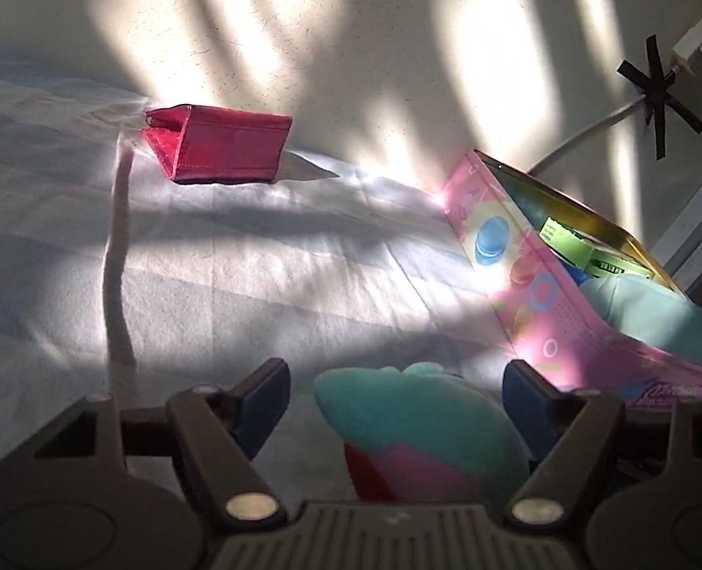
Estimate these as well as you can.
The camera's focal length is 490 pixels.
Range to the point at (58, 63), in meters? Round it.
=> Roughly 0.35 meters from the viewpoint.
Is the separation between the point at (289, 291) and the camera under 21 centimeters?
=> no
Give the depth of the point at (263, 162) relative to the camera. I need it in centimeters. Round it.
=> Looks like 36 centimeters.
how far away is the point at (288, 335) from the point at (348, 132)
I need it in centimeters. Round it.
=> Around 29 centimeters.
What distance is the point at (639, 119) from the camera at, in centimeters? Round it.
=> Looks like 53 centimeters.
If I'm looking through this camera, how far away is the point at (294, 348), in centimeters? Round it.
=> About 25 centimeters.
